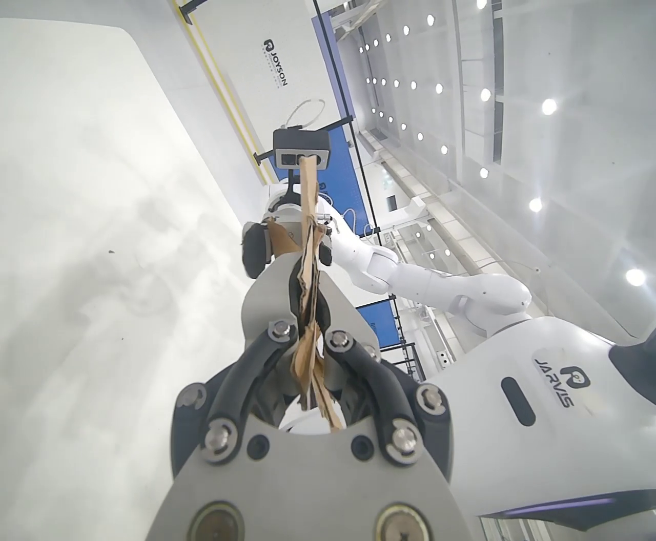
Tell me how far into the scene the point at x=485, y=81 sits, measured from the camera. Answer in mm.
Looks like 3816mm.
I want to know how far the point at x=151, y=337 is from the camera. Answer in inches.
The point at x=151, y=337 sits about 12.1in away.
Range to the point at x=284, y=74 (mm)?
Estimated at 2256mm.
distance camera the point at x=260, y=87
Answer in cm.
Looks like 233.4cm.
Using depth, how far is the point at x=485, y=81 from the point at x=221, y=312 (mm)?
It comes to 5608mm.
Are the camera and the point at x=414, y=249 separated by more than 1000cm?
no
